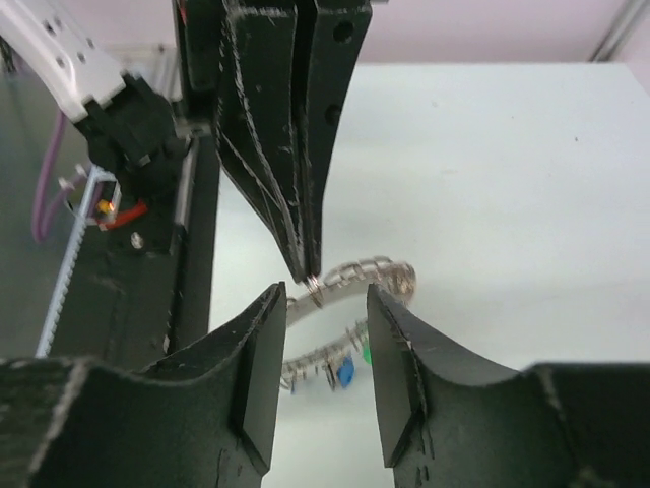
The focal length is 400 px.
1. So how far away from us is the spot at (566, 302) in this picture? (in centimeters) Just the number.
46.0
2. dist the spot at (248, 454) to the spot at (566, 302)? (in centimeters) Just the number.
47.9
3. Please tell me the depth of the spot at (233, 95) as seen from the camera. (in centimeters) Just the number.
16.7
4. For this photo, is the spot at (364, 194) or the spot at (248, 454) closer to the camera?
spot at (248, 454)
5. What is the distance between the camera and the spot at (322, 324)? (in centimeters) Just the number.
43.3
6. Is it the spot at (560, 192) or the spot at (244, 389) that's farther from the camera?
spot at (560, 192)
